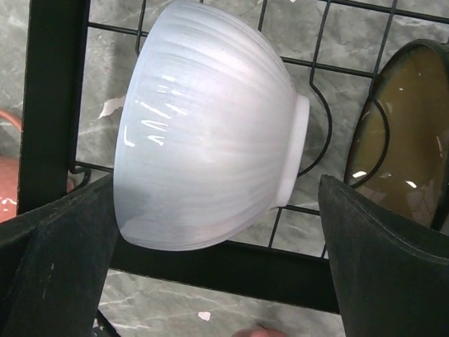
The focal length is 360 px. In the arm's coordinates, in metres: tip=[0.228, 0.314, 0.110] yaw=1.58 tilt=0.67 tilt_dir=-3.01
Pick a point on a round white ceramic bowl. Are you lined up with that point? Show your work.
Round white ceramic bowl: pixel (211, 130)
Going straight down, the gripper lands at: (220, 182)
Offset right in the image ~ -0.001 m
Offset up in the image ~ 0.025 m
Image right, in the arm's axes = (cos(yaw), sin(yaw)) = (cos(1.58), sin(1.58)) = (-0.009, 1.000)
Image up, in the arm's axes = (-sin(yaw), cos(yaw)) = (-1.000, -0.009)
Move = offset right * image right + offset up * image up = -0.001 * (-0.009, 1.000) + 0.025 * (-1.000, -0.009) = (-0.025, -0.001) m
Goal = tip + move = (0.228, 0.314) + (-0.025, -0.001) = (0.203, 0.313) m
Length of the move = sqrt((-0.025)**2 + (-0.001)**2) = 0.025 m
Lined up (within 0.02 m)? 0.025 >= 0.02, so no
